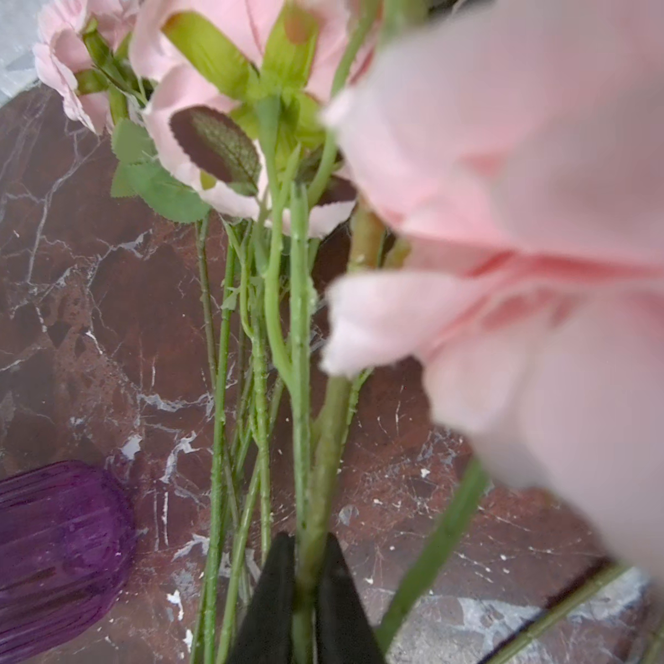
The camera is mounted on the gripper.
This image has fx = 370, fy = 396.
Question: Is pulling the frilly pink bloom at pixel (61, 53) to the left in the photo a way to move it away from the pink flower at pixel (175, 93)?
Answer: yes

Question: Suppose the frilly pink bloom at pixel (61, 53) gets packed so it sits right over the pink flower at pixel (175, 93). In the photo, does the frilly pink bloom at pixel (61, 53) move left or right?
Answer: right

